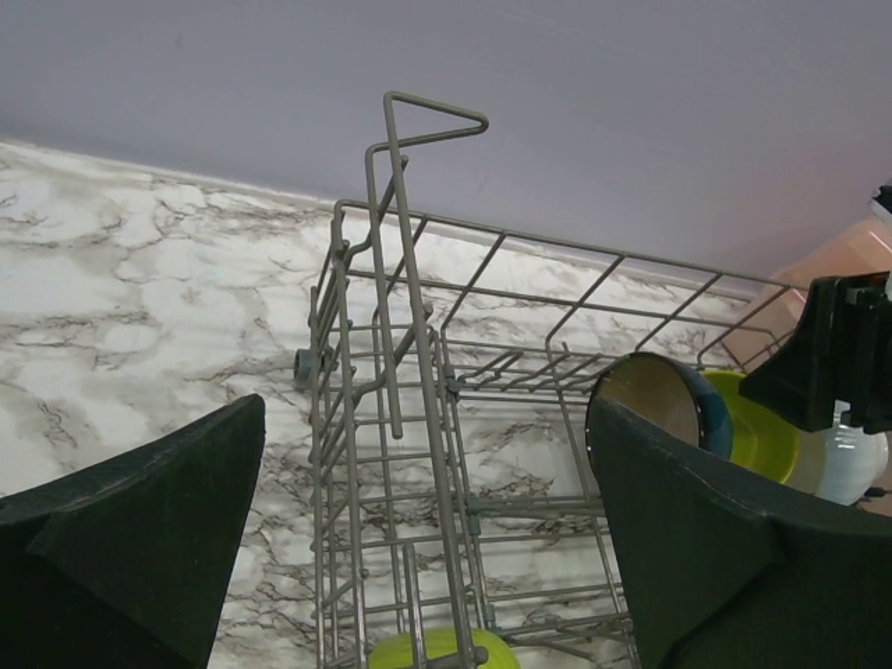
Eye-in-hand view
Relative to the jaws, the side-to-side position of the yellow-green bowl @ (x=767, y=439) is 26.4 centimeters right.
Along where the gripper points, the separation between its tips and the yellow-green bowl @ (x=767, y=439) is 13.9 centimeters.
